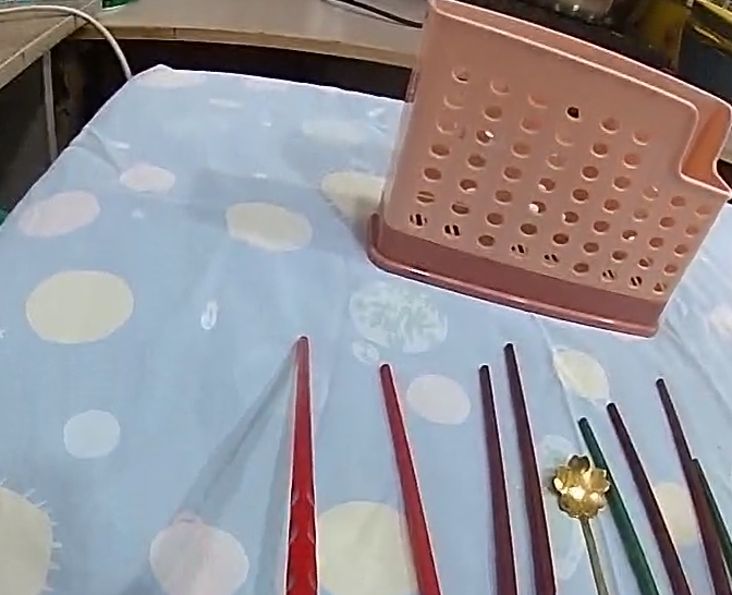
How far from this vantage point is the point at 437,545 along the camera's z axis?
243 millimetres

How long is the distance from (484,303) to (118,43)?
514 mm

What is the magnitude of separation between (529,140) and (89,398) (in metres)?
0.239

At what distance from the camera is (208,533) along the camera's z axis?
22.6 centimetres

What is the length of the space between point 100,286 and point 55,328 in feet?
0.117

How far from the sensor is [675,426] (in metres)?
0.326

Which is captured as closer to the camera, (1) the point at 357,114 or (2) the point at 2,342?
(2) the point at 2,342

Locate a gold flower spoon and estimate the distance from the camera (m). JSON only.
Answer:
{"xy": [604, 582], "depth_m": 0.245}

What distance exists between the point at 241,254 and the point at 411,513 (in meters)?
0.172

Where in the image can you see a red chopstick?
[301, 495]

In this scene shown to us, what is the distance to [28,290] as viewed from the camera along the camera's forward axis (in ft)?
1.006

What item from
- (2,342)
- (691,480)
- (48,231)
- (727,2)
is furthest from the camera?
(727,2)

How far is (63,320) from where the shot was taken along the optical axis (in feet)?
0.965

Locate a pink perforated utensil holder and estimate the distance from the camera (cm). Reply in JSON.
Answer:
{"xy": [554, 190], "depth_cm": 33.8}

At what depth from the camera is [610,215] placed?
345mm

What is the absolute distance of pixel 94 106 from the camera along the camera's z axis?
0.782 meters

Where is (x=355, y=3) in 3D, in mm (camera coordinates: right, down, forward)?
(-5, -376, 796)

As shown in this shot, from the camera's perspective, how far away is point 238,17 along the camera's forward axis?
0.697 m

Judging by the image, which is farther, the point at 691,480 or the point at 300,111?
the point at 300,111

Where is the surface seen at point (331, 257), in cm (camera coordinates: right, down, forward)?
(-1.8, -2.2, 37.0)
